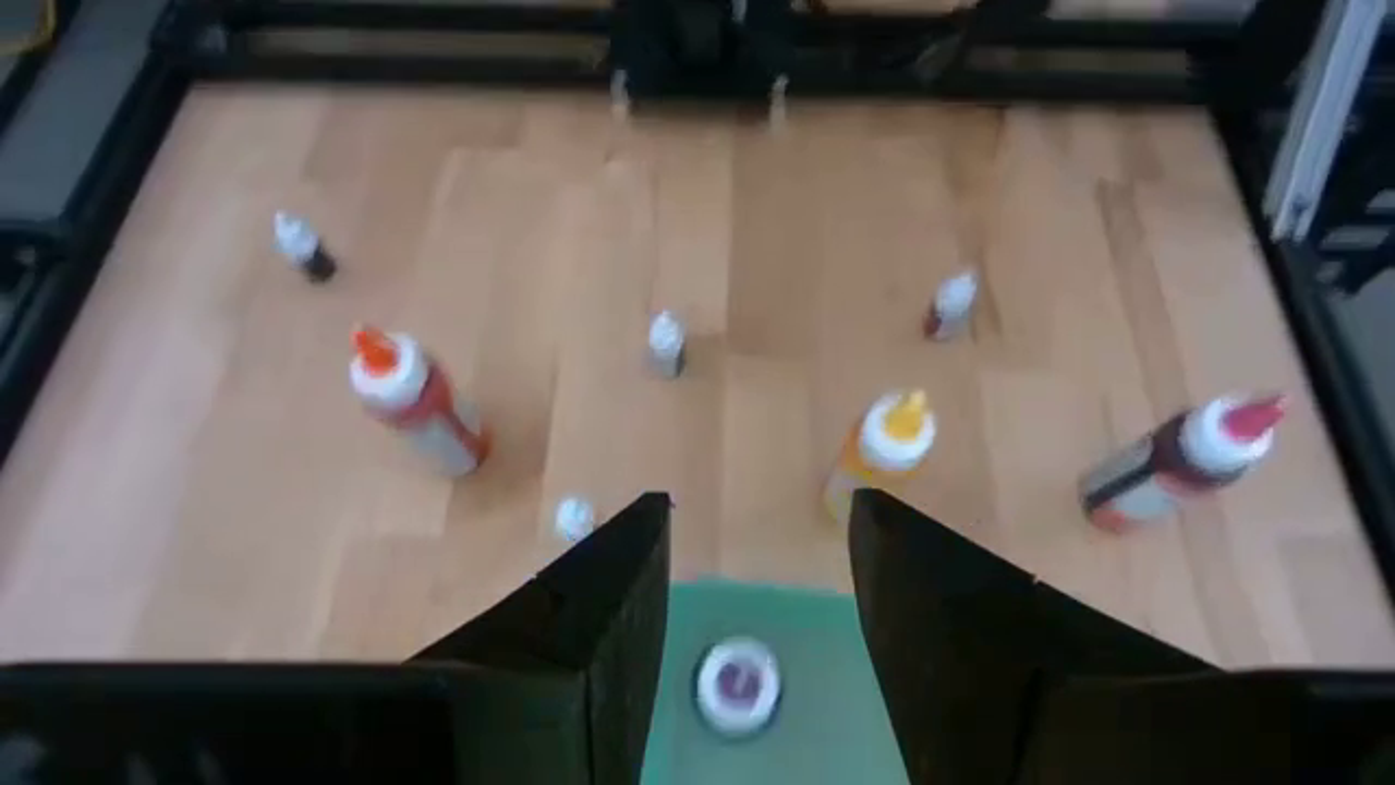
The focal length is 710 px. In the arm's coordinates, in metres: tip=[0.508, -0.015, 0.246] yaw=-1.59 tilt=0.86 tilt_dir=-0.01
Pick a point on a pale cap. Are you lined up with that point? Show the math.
Pale cap: at (737, 685)
Spot straight below the gripper: (731, 697)
Error right in the image: about 0.003 m
Error up in the image: about 0.005 m
Image right, in the arm's axes = (cos(yaw), sin(yaw)) = (cos(-1.59), sin(-1.59)) = (-0.019, -1.000)
Image up, in the arm's axes = (-sin(yaw), cos(yaw)) = (1.000, -0.019)
Move = error right * image right + error up * image up = 0.003 * (-0.019, -1.000) + 0.005 * (1.000, -0.019) = (0.005, -0.003) m
New position = tip + move = (0.508, -0.015) + (0.005, -0.003) = (0.513, -0.018) m
Distance to move = sqrt(0.005^2 + (-0.003)^2) = 0.006 m
Lined up (within 0.02 m)? 0.006 < 0.02, so yes
